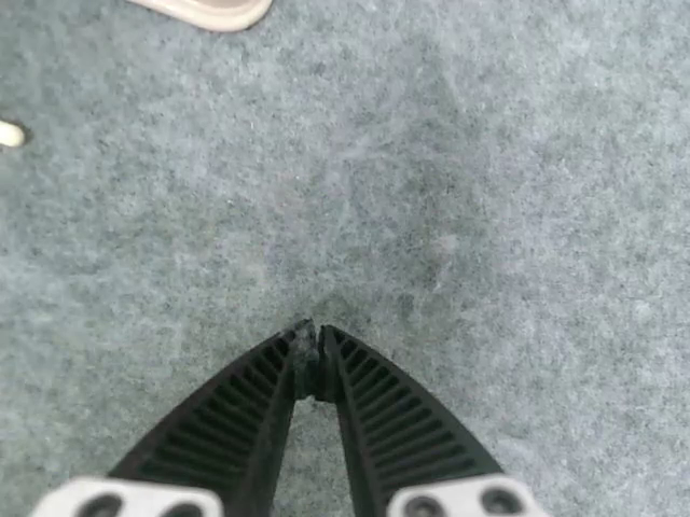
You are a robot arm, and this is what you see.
What is the depth value of the carpet at (x=485, y=162)? Measure in mm. Just the number. -> 173
What is the depth value of the point at (x=630, y=388)? Measure in mm. Just the number. -> 184
What is the depth value of the point at (x=537, y=97)? Measure in mm. Just the number. -> 183
What is the depth value of the point at (x=654, y=430)? Measure in mm. Just the number. -> 186
What is the depth value of the point at (x=201, y=473)? Measure in mm. Just the number. -> 80
What is the depth value of the point at (x=247, y=399)? Measure in mm. Just the number. -> 100
